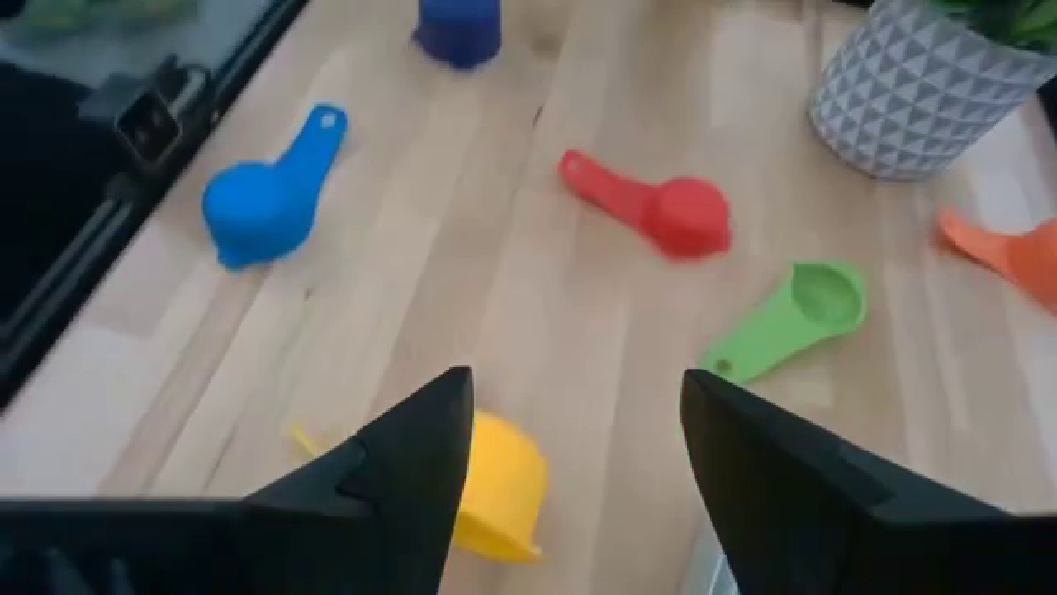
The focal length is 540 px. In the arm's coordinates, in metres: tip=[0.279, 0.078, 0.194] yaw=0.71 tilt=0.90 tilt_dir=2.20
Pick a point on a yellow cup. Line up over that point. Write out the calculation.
Yellow cup: pixel (504, 488)
Spot straight below the gripper: (522, 508)
Gap right in the image: about -0.008 m
Gap up in the image: about 0.007 m
Image right, in the arm's axes = (cos(yaw), sin(yaw)) = (cos(0.71), sin(0.71)) = (0.758, 0.652)
Image up, in the arm's axes = (-sin(yaw), cos(yaw)) = (-0.652, 0.758)
Move = gap right * image right + gap up * image up = -0.008 * (0.758, 0.652) + 0.007 * (-0.652, 0.758) = (-0.011, 0.000) m
New position = tip + move = (0.279, 0.078) + (-0.011, 0.000) = (0.268, 0.078) m
Length of the move = sqrt((-0.011)^2 + 0.000^2) = 0.011 m
Lined up already (within 0.02 m)? 0.011 < 0.02, so yes
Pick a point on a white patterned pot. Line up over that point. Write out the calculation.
White patterned pot: pixel (922, 83)
Spot straight below the gripper: (522, 508)
Gap right in the image: about 0.285 m
Gap up in the image: about 0.289 m
Image right, in the arm's axes = (cos(yaw), sin(yaw)) = (cos(0.71), sin(0.71)) = (0.758, 0.652)
Image up, in the arm's axes = (-sin(yaw), cos(yaw)) = (-0.652, 0.758)
Move = gap right * image right + gap up * image up = 0.285 * (0.758, 0.652) + 0.289 * (-0.652, 0.758) = (0.028, 0.405) m
New position = tip + move = (0.279, 0.078) + (0.028, 0.405) = (0.307, 0.483) m
Length of the move = sqrt(0.028^2 + 0.405^2) = 0.406 m
Lined up already (within 0.02 m)? 0.406 >= 0.02, so no
